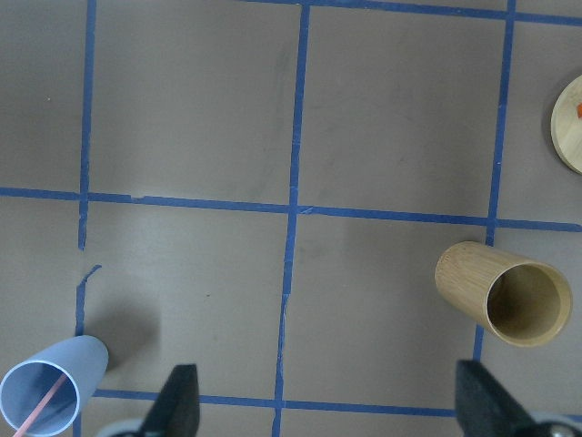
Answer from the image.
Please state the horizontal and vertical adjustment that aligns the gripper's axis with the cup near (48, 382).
28.9 centimetres left / 16.2 centimetres down
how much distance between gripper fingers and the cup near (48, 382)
44.7 centimetres
